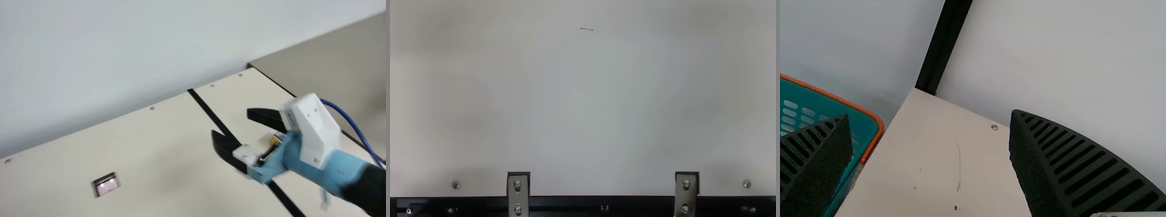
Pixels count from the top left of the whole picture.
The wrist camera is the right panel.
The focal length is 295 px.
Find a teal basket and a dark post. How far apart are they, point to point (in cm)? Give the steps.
Teal basket: pixel (801, 86), depth ≈ 49.0 cm
Dark post: pixel (957, 14), depth ≈ 46.7 cm
Difference across the image ≈ 28.4 cm
Depth difference = 49.0 − 46.7 = 2.3 cm
Total distance = √(difference across the image² + depth difference²) = √(28.4² + 2.3²) = 28.5 cm
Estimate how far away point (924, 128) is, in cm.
46.6
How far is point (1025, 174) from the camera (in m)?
0.114
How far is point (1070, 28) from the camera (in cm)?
48.9
